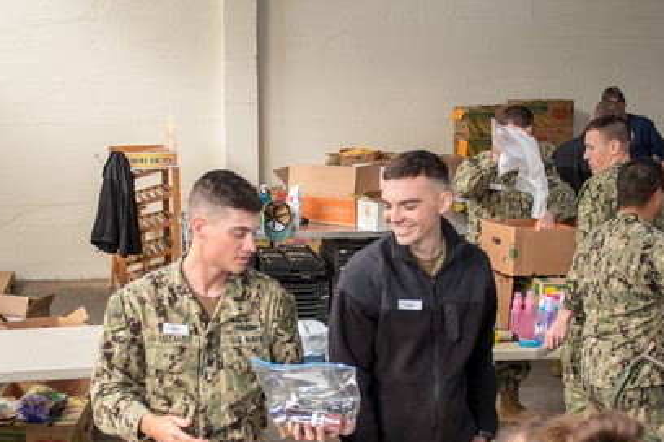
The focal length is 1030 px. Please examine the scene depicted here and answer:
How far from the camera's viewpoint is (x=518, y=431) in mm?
1441

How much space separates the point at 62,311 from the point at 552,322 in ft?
13.5

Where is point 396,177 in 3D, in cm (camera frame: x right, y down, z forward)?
(18, -11, 287)

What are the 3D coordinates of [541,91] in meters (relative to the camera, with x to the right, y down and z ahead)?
(1.82, -1.11, 9.24)

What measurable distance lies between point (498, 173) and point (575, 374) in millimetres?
1675

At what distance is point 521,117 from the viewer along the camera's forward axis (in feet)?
20.5

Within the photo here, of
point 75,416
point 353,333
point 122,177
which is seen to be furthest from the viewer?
point 122,177

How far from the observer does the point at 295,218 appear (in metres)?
6.62

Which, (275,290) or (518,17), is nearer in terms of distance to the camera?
(275,290)

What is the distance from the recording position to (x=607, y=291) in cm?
421

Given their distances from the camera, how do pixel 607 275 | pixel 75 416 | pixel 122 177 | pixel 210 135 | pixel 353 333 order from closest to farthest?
pixel 353 333 < pixel 607 275 < pixel 75 416 < pixel 122 177 < pixel 210 135

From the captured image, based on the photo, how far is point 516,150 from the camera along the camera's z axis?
593 cm

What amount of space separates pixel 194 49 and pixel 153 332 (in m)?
6.12

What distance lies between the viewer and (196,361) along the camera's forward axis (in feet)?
9.13

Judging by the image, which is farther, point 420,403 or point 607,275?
point 607,275

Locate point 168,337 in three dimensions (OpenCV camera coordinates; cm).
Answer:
(-44, 32, 277)

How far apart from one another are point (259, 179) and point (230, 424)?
241 inches

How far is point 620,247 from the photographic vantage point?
415 cm

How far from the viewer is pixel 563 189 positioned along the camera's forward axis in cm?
636

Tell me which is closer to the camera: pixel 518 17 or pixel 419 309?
pixel 419 309

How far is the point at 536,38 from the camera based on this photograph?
30.1ft

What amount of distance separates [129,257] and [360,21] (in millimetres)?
2829

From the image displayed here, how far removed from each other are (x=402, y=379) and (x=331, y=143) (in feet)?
20.1
